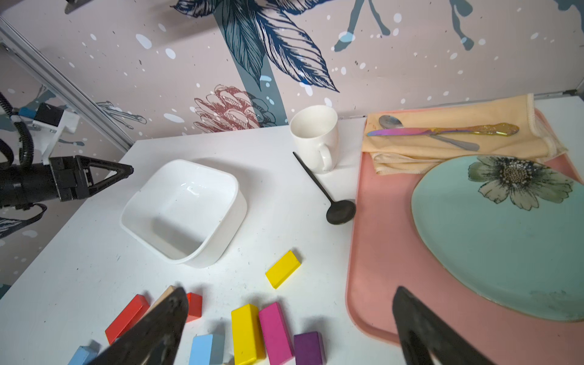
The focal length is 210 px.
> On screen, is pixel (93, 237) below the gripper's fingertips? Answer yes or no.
No.
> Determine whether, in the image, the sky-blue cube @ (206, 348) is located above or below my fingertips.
The sky-blue cube @ (206, 348) appears below the fingertips in the image.
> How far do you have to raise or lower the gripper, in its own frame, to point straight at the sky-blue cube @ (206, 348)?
The gripper's vertical error to the sky-blue cube @ (206, 348), expressed in its own frame, is 20 centimetres down.
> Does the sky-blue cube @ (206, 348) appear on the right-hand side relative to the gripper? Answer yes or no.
no
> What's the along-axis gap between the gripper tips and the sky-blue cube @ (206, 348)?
The axial distance from the jaws to the sky-blue cube @ (206, 348) is 8 centimetres.
